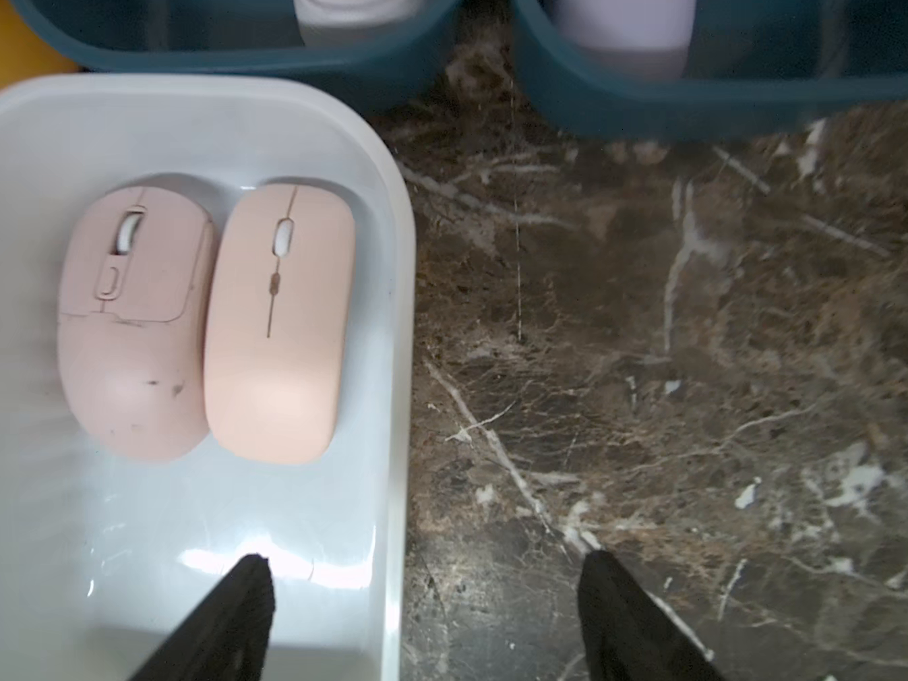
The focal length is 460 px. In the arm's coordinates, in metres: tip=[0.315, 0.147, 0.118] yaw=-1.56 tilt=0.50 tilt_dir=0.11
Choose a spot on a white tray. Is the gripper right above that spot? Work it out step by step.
White tray: pixel (62, 547)
Spot straight below the gripper: (442, 449)
Offset right in the picture ≈ -0.165 m
Offset up in the picture ≈ -0.039 m
Picture right, in the arm's axes = (cos(yaw), sin(yaw)) = (cos(-1.56), sin(-1.56)) = (0.011, -1.000)
Picture up, in the arm's axes = (-sin(yaw), cos(yaw)) = (1.000, 0.011)
Move = offset right × picture right + offset up × picture up = -0.165 × (0.011, -1.000) + (-0.039) × (1.000, 0.011) = (-0.041, 0.165) m
Goal = tip + move = (0.315, 0.147) + (-0.041, 0.165) = (0.274, 0.312) m
Length of the move = √((-0.041)² + 0.165²) = 0.170 m
Lined up (within 0.02 m)? 0.170 ≥ 0.02, so no
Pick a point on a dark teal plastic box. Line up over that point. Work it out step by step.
Dark teal plastic box: pixel (849, 10)
Spot straight below the gripper: (442, 449)
Offset right in the picture ≈ 0.169 m
Offset up in the picture ≈ 0.174 m
Picture right, in the arm's axes = (cos(yaw), sin(yaw)) = (cos(-1.56), sin(-1.56)) = (0.011, -1.000)
Picture up, in the arm's axes = (-sin(yaw), cos(yaw)) = (1.000, 0.011)
Move = offset right × picture right + offset up × picture up = 0.169 × (0.011, -1.000) + 0.174 × (1.000, 0.011) = (0.176, -0.167) m
Goal = tip + move = (0.315, 0.147) + (0.176, -0.167) = (0.491, -0.020) m
Length of the move = √(0.176² + (-0.167)²) = 0.243 m
Lined up before the move (within 0.02 m)? 0.243 ≥ 0.02, so no
